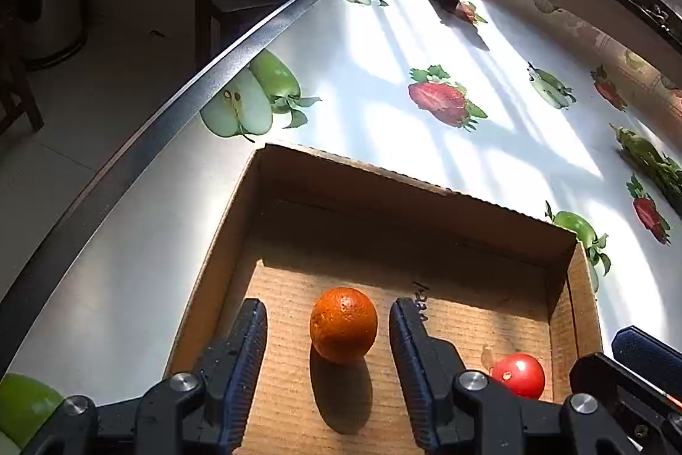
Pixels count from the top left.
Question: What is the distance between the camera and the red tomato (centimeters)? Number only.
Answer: 15.3

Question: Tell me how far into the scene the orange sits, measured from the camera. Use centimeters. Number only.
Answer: 15.1

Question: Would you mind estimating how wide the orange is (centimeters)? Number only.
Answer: 2.8

